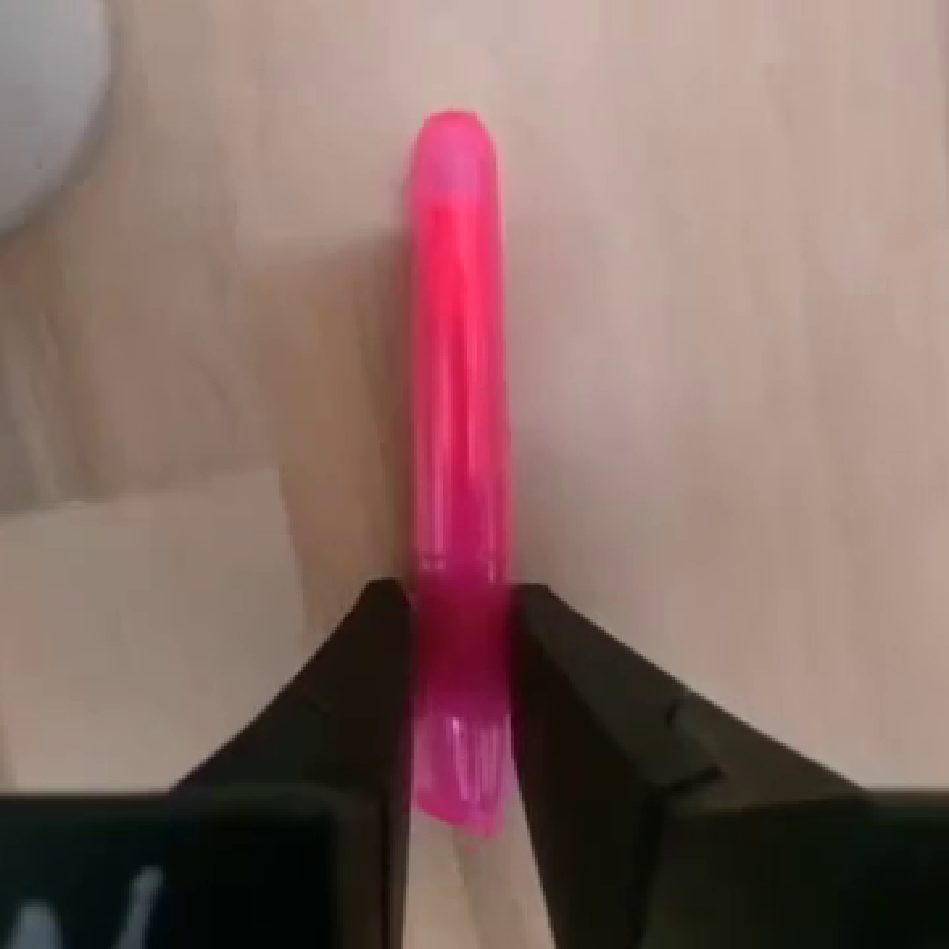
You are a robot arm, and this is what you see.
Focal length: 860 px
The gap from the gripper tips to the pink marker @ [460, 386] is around 0.032 meters.
